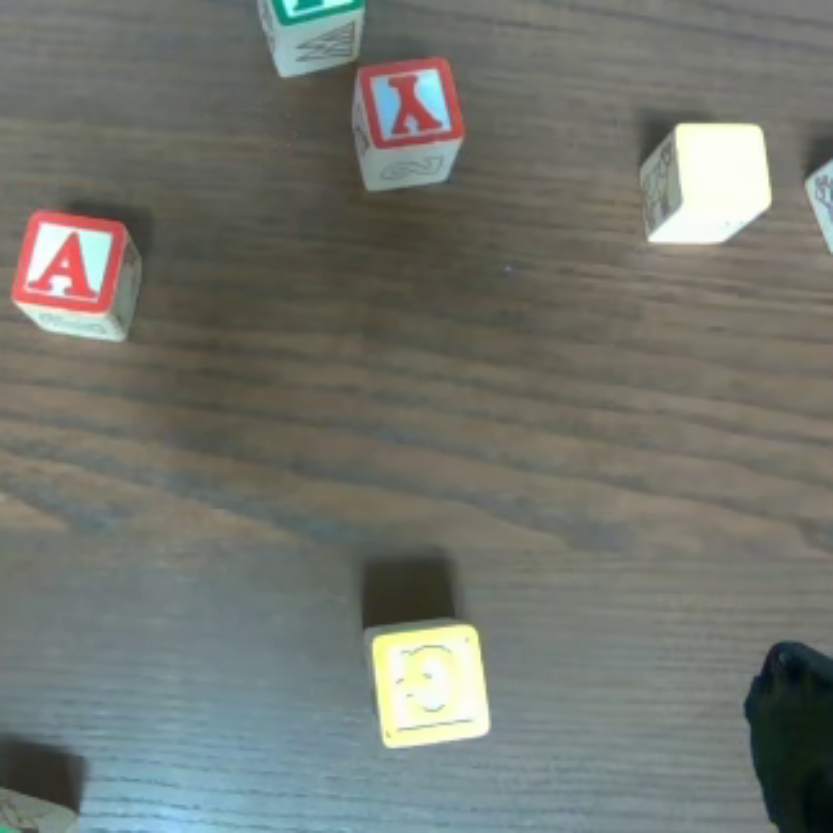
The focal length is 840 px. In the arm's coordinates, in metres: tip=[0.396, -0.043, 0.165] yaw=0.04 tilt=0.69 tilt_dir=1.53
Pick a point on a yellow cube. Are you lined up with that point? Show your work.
Yellow cube: pixel (428, 682)
Going straight down, the gripper lands at: (290, 630)
Error right in the picture ≈ 0.038 m
Error up in the picture ≈ -0.013 m
Picture right, in the arm's axes = (cos(yaw), sin(yaw)) = (cos(0.04), sin(0.04)) = (0.999, 0.040)
Picture up, in the arm's axes = (-sin(yaw), cos(yaw)) = (-0.040, 0.999)
Move = error right · picture right + error up · picture up = 0.038 · (0.999, 0.040) + (-0.013) · (-0.040, 0.999) = (0.038, -0.011) m
Goal = tip + move = (0.396, -0.043) + (0.038, -0.011) = (0.434, -0.054) m
Distance to move = √(0.038² + (-0.011)²) = 0.040 m
Lined up (within 0.02 m)? 0.040 ≥ 0.02, so no
